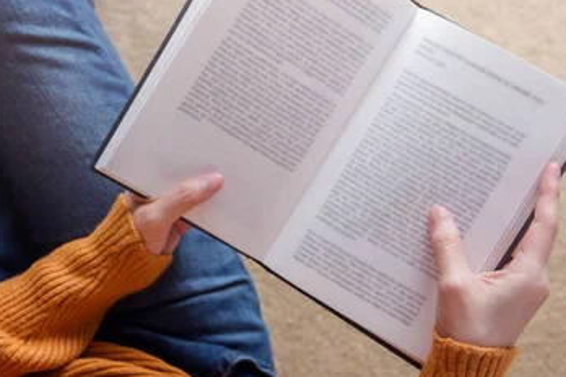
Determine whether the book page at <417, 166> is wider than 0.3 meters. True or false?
False.
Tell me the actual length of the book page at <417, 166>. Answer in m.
0.23 meters.
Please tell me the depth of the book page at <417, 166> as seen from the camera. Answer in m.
0.78 meters.
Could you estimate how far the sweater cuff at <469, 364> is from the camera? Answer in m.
0.73 meters.
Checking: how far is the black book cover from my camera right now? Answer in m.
0.79 meters.
